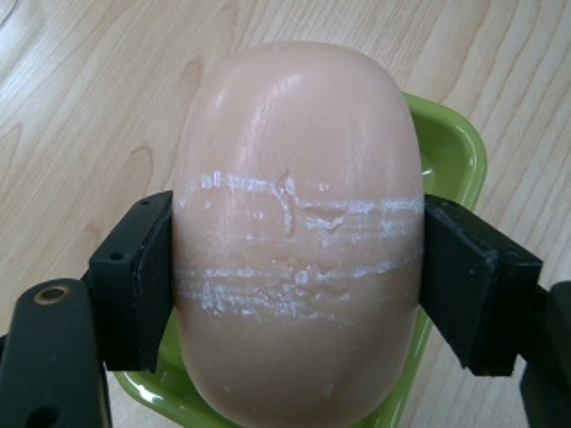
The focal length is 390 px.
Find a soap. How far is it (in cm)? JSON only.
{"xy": [297, 232], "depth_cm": 6.9}
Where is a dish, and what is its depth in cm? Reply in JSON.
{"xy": [446, 152], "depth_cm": 13.4}
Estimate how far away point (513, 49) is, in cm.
17.4
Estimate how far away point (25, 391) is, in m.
0.048
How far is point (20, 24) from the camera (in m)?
0.202
